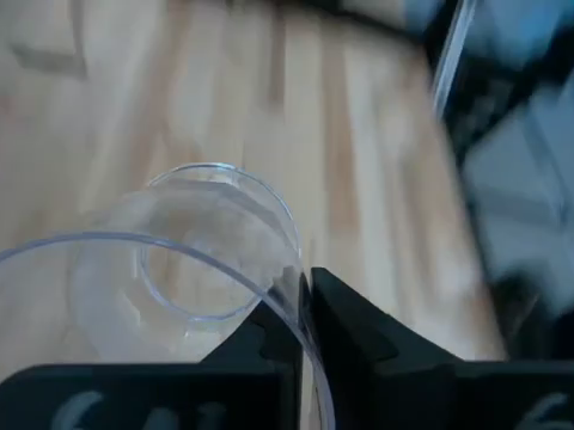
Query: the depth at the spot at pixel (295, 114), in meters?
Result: It's about 0.49 meters away.
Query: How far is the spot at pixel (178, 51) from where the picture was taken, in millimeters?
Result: Depth: 478 millimeters.
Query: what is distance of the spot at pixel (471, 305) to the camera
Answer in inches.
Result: That's 17 inches.
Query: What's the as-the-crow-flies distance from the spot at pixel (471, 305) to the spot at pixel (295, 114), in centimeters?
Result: Close to 30 centimeters.
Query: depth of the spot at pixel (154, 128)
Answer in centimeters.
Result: 40 centimeters.
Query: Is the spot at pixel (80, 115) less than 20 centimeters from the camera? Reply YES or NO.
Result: NO
